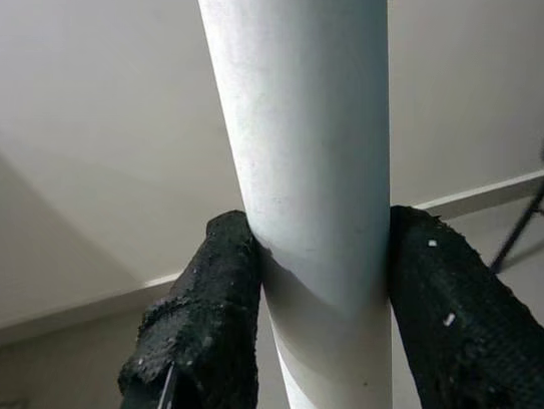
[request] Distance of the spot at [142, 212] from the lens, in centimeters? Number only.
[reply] 88.1
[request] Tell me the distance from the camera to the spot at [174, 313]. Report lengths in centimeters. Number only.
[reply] 6.3
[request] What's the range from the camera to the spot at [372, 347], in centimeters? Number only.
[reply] 9.5
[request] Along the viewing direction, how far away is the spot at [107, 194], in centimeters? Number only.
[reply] 84.8
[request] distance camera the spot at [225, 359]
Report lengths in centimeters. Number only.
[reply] 6.1
